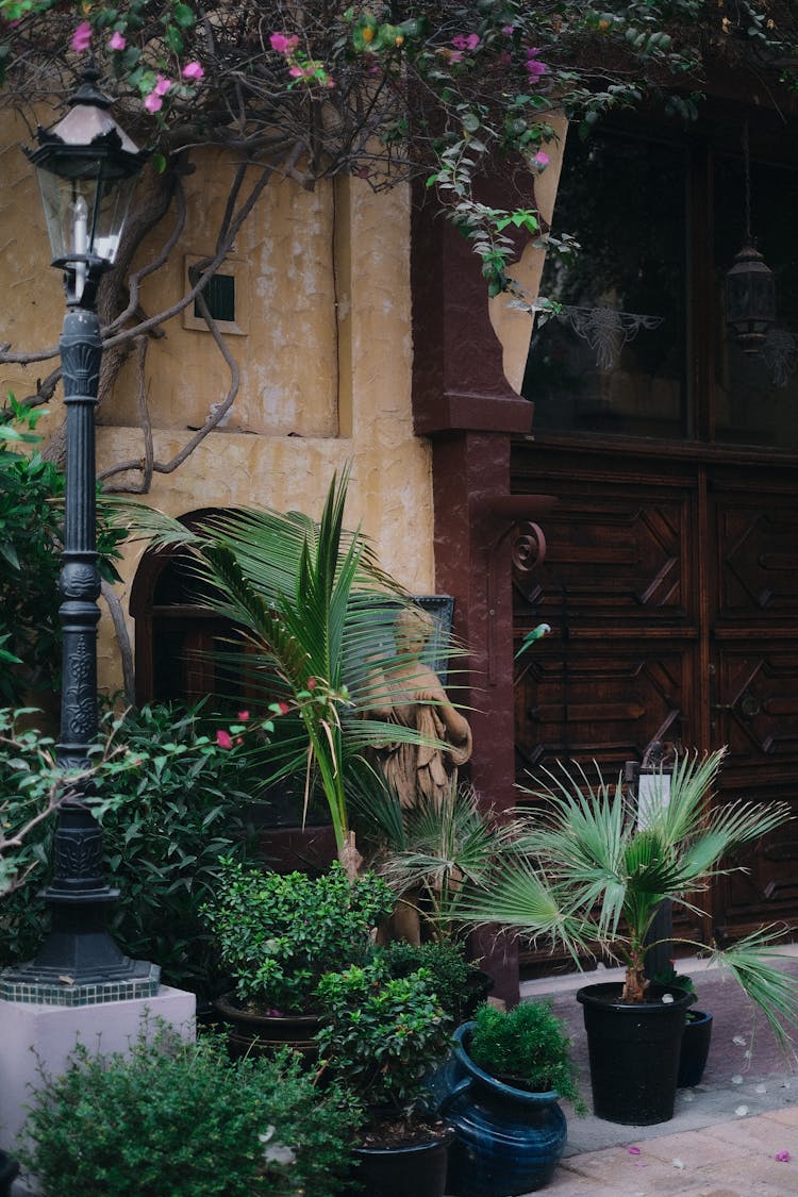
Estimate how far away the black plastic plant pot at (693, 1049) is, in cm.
598.0
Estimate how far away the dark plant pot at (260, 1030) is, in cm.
484.4
